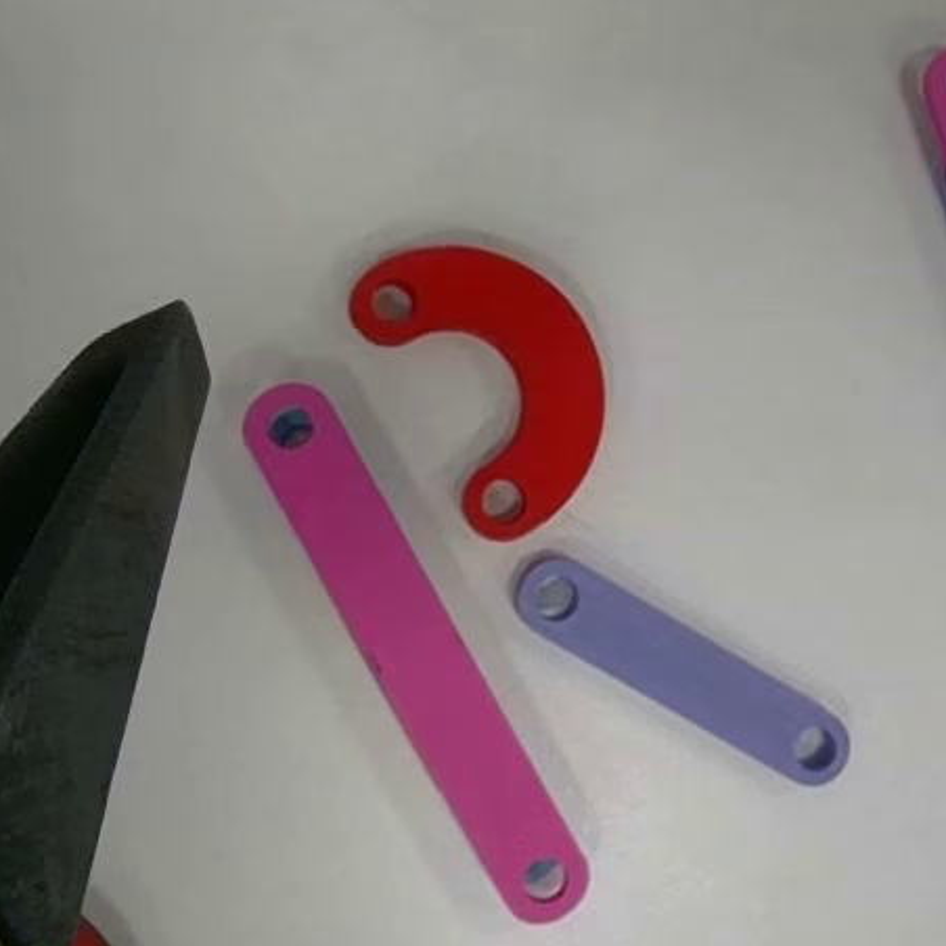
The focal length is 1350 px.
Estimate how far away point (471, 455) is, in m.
0.307
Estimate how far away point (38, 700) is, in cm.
8.6
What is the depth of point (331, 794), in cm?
29.5
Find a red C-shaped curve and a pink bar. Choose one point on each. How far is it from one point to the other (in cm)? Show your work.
Red C-shaped curve: pixel (446, 289), depth: about 30.2 cm
Pink bar: pixel (298, 440), depth: about 29.4 cm
Offset across the image: about 4.6 cm
Depth offset = 30.2 - 29.4 = 0.8 cm
Total distance = sqrt(offset across the image^2 + depth offset^2) = sqrt(4.6^2 + 0.8^2) = 4.7 cm
